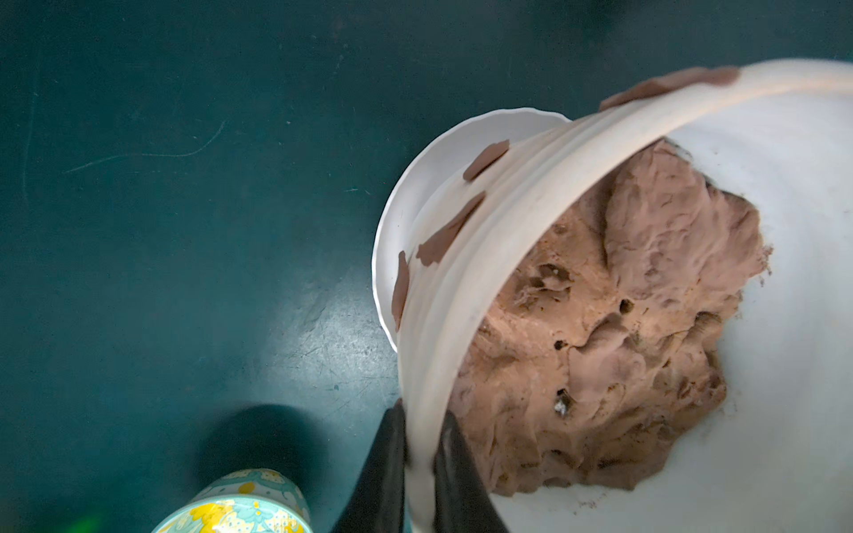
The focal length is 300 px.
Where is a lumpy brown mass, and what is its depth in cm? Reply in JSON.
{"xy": [591, 374], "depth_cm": 14.0}
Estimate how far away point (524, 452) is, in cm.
14.0
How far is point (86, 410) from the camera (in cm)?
23.7
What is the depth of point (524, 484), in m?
0.143
